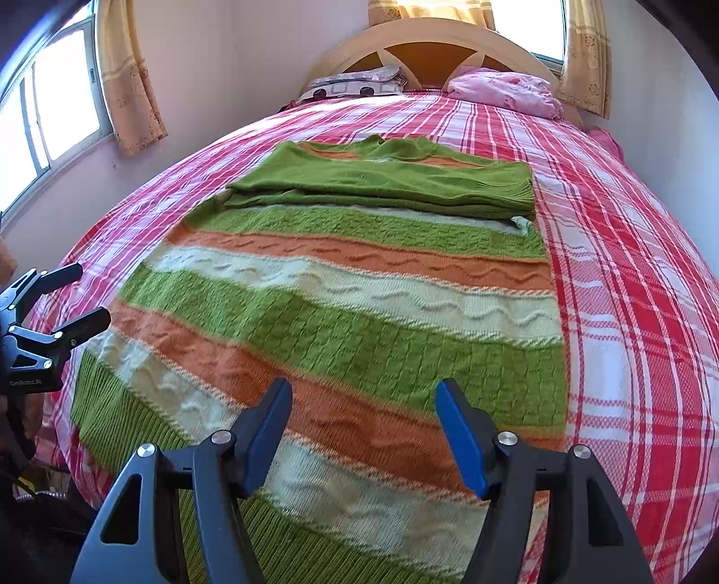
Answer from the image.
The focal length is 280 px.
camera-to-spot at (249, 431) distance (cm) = 7.5
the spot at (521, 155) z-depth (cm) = 39.4
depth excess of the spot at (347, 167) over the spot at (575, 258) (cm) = 12.1
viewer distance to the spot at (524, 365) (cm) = 13.2
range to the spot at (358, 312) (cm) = 16.2
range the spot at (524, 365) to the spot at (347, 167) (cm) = 30.2
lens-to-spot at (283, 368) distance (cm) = 14.8
